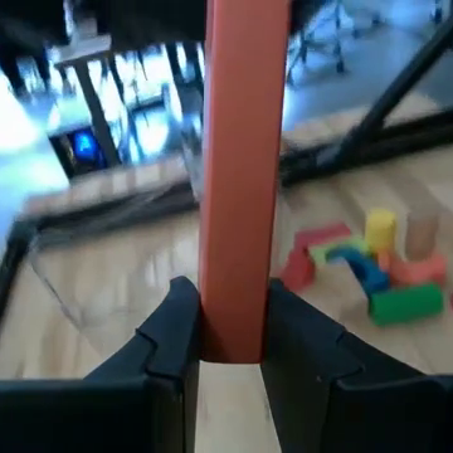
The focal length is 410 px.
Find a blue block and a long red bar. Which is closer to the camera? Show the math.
Blue block: pixel (375, 282), depth ≈ 40.3 cm
Long red bar: pixel (247, 42), depth ≈ 8.1 cm
Comparison: 8.1 < 40.3
Answer: long red bar
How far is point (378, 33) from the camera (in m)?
3.281
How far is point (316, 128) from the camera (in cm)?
72.0
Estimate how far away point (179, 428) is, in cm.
5.3
